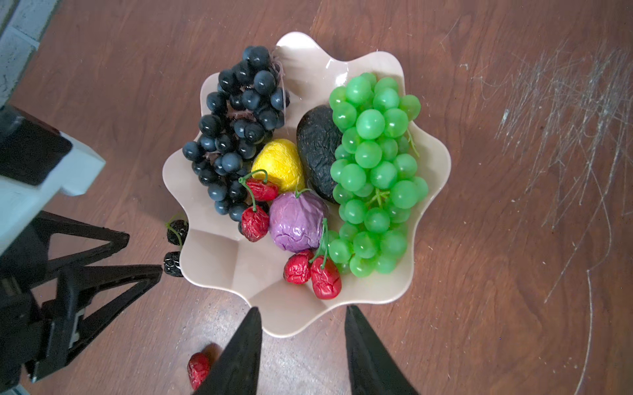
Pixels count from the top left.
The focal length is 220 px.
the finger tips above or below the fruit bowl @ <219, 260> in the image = below
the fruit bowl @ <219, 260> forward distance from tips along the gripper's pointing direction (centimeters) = 10
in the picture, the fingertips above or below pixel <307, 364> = above
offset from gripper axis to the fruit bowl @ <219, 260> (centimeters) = 8 to the left and 6 down
